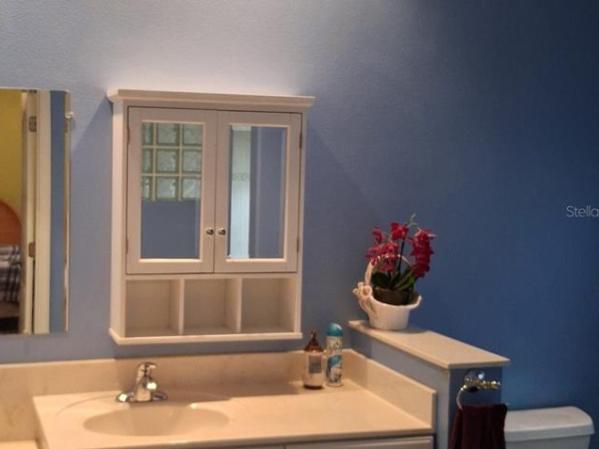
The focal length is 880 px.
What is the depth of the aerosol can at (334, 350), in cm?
295.4
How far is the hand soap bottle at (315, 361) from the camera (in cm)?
291.3
